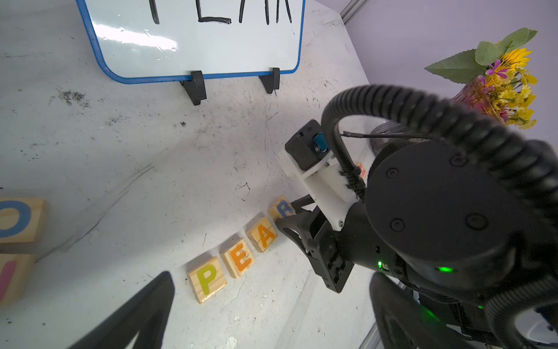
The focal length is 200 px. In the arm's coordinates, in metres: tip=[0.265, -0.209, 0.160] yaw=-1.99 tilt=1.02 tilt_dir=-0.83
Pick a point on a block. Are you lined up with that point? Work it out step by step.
Block: at (208, 280)
Spot straight below the gripper: (202, 275)
Offset right in the picture ≈ 0.007 m
Offset up in the picture ≈ -0.005 m
Picture right, in the arm's axes = (cos(yaw), sin(yaw)) = (cos(-1.99), sin(-1.99)) = (-0.407, -0.913)
Picture up, in the arm's axes = (-sin(yaw), cos(yaw)) = (0.913, -0.407)
Move = offset right × picture right + offset up × picture up = 0.007 × (-0.407, -0.913) + (-0.005) × (0.913, -0.407) = (-0.007, -0.004) m
Target = tip + move = (0.265, -0.209) + (-0.007, -0.004) = (0.258, -0.213) m
Length of the move = √((-0.007)² + (-0.004)²) = 0.008 m
Lined up (within 0.02 m)? 0.008 < 0.02, so yes
